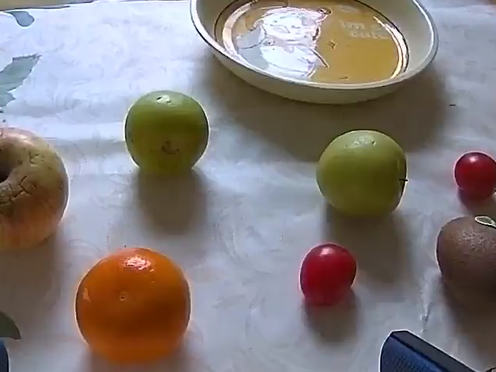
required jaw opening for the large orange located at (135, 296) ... 54 millimeters.
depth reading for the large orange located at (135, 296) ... 262 millimeters.
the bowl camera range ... 445 millimeters.
